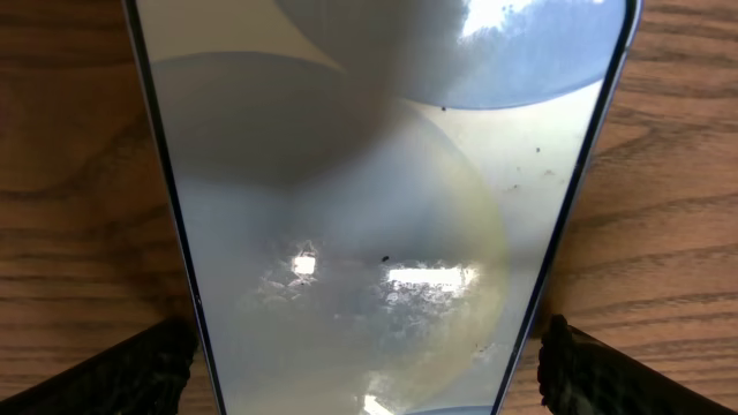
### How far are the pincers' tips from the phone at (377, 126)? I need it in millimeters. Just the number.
57

